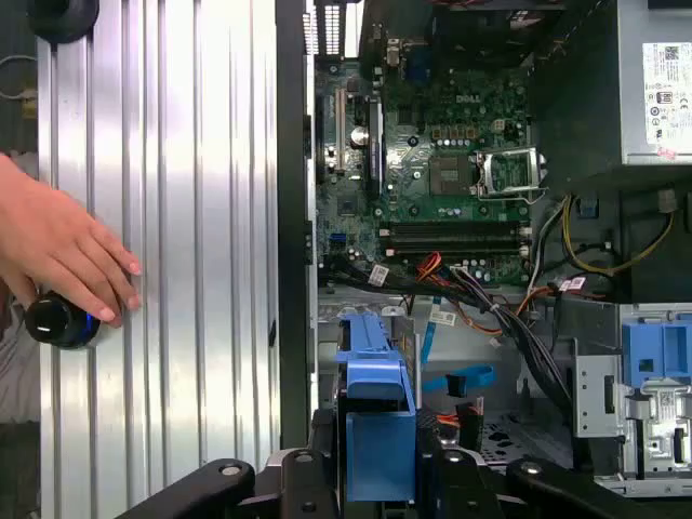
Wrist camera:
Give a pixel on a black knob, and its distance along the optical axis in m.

(53, 323), 0.416m

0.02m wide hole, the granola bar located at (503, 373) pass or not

I can't spot any granola bar.

